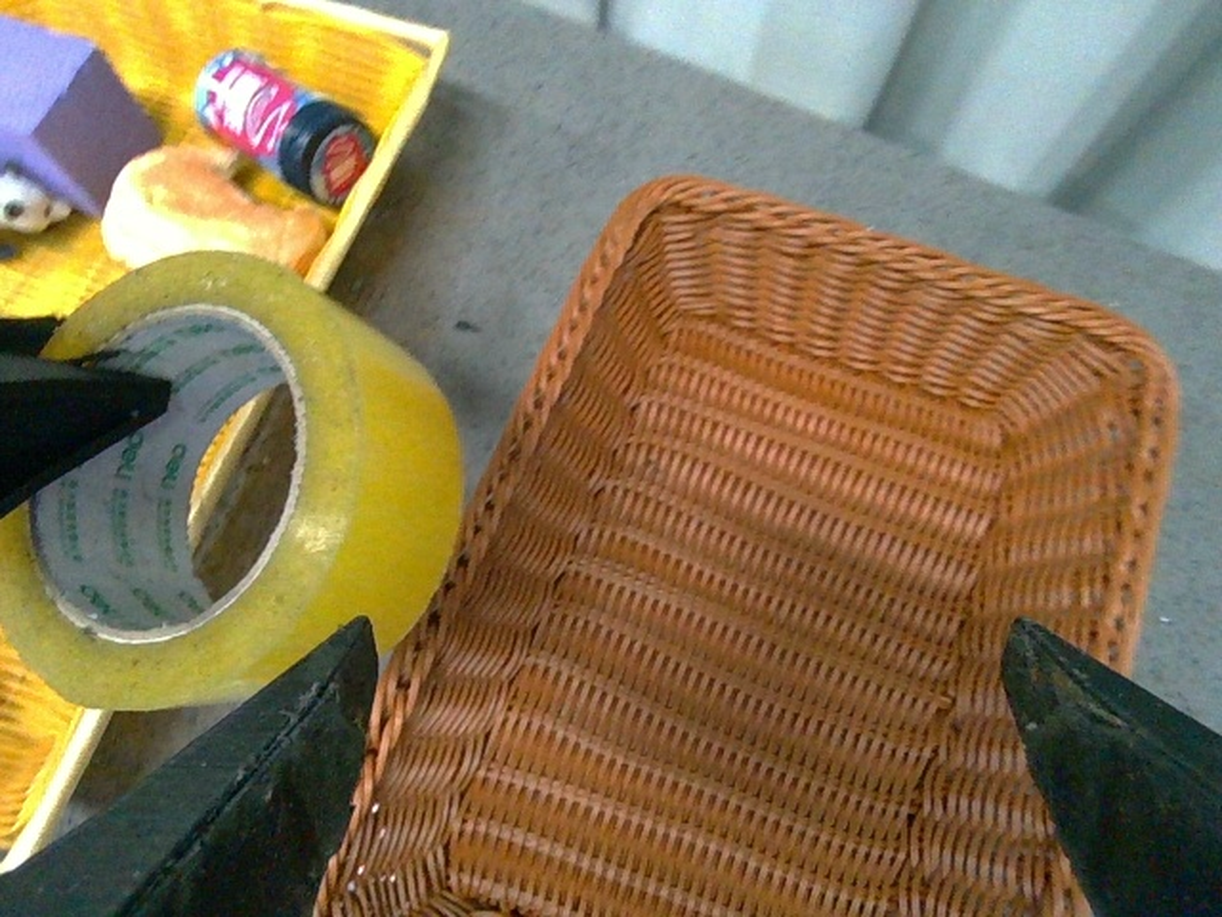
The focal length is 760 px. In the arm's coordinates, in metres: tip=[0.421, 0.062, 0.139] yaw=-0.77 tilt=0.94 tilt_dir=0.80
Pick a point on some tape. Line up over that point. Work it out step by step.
Tape: at (363, 478)
Going straight down, the gripper lands at: (626, 746)
Offset right in the picture ≈ -0.063 m
Offset up in the picture ≈ 0.046 m
Picture right, in the arm's axes = (cos(yaw), sin(yaw)) = (cos(-0.77), sin(-0.77)) = (0.718, -0.696)
Picture up, in the arm's axes = (-sin(yaw), cos(yaw)) = (0.696, 0.718)
Move = offset right × picture right + offset up × picture up = -0.063 × (0.718, -0.696) + 0.046 × (0.696, 0.718) = (-0.013, 0.077) m
Goal = tip + move = (0.421, 0.062) + (-0.013, 0.077) = (0.408, 0.139) m
Length of the move = √((-0.013)² + 0.077²) = 0.078 m
Lined up already (within 0.02 m)? 0.078 ≥ 0.02, so no
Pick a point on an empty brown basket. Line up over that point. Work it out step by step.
Empty brown basket: at (764, 535)
Going straight down, the gripper lands at: (626, 746)
Offset right in the picture ≈ 0.061 m
Offset up in the picture ≈ 0.089 m
Picture right, in the arm's axes = (cos(yaw), sin(yaw)) = (cos(-0.77), sin(-0.77)) = (0.718, -0.696)
Picture up, in the arm's axes = (-sin(yaw), cos(yaw)) = (0.696, 0.718)
Move = offset right × picture right + offset up × picture up = 0.061 × (0.718, -0.696) + 0.089 × (0.696, 0.718) = (0.106, 0.021) m
Goal = tip + move = (0.421, 0.062) + (0.106, 0.021) = (0.527, 0.083) m
Length of the move = √(0.106² + 0.021²) = 0.108 m
Lined up already (within 0.02 m)? 0.108 ≥ 0.02, so no
